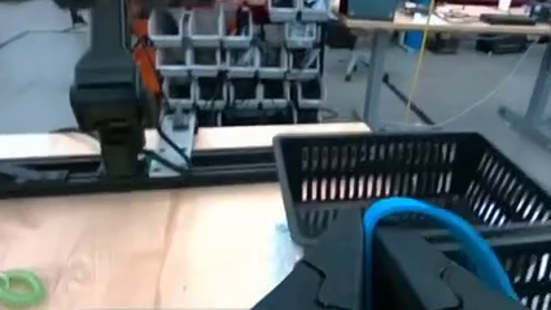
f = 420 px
(1) From where this photo was taken, how far away is pixel (447, 70)? Use m. Use a full sentence.
Solution: The distance between the lens and pixel (447, 70) is 3.73 m.
(2) From where the camera stands, is pixel (196, 254) or pixel (283, 68) closer? Use a full sentence.
Solution: Between pixel (196, 254) and pixel (283, 68), the one that comes first in depth is pixel (196, 254).
(3) please estimate depth for pixel (21, 109)
Use m. Use a full sentence.
Solution: From where the picture was taken, pixel (21, 109) is about 2.76 m away.
(4) I'd like the distance from the camera to pixel (93, 166). Use m. Use a full sentence.
Solution: Along the camera's viewing axis, pixel (93, 166) is 0.59 m out.
(5) Taking depth into account, what's the distance between pixel (459, 71) and pixel (444, 69)? Use m. Use a full sentence.
Solution: distance from pixel (459, 71) to pixel (444, 69) is roughly 0.14 m
(6) How far off is pixel (447, 70) from pixel (283, 68)? Use m. Use a full sentence.
Solution: The vector from pixel (283, 68) to pixel (447, 70) has a length of 2.26 m.
(7) Work out how far pixel (459, 71) is from the camera's viewpoint. Use m. Use a full sentence.
Solution: From the look of it, pixel (459, 71) is 3.69 m from the camera.
